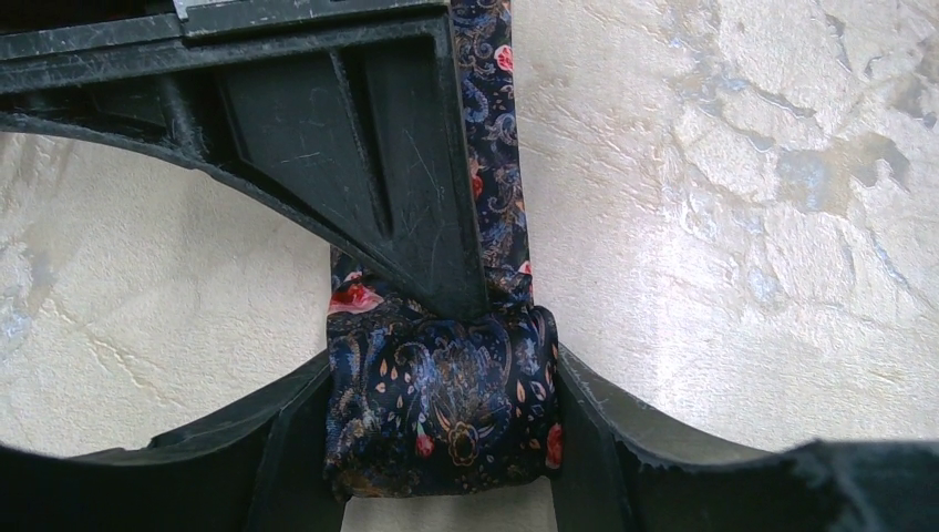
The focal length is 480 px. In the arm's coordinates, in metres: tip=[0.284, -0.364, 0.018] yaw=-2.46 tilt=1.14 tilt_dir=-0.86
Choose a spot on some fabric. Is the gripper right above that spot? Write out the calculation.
Fabric: at (444, 421)
Going straight down, the gripper lands at: (451, 346)
Error right in the image ≈ 0.002 m
Error up in the image ≈ -0.023 m
Image right, in the arm's axes = (cos(yaw), sin(yaw)) = (cos(-2.46), sin(-2.46)) = (-0.777, -0.630)
Image up, in the arm's axes = (-sin(yaw), cos(yaw)) = (0.630, -0.777)
Move = error right × image right + error up × image up = 0.002 × (-0.777, -0.630) + (-0.023) × (0.630, -0.777) = (-0.016, 0.017) m
New position = tip + move = (0.284, -0.364) + (-0.016, 0.017) = (0.268, -0.347) m
Distance to move = √((-0.016)² + 0.017²) = 0.023 m
Lined up (within 0.02 m)? 0.023 ≥ 0.02, so no
